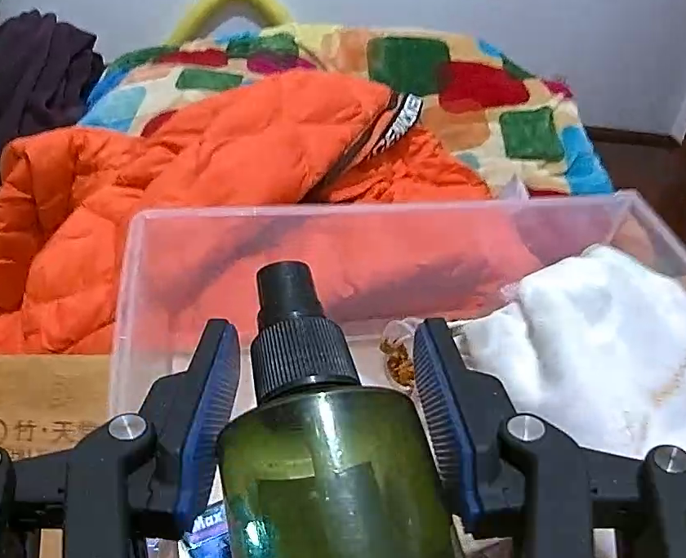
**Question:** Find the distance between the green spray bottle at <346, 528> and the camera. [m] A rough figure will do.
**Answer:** 0.08 meters

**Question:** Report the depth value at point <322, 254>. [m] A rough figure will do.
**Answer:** 0.22 meters

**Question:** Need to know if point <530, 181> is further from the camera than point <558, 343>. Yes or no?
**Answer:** yes

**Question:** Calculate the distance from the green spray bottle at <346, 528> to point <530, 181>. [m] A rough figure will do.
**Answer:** 0.66 meters

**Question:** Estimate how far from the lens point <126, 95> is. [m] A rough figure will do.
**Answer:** 0.71 meters

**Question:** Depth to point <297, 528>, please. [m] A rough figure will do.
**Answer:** 0.08 meters

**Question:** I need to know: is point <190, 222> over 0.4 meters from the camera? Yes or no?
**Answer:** no

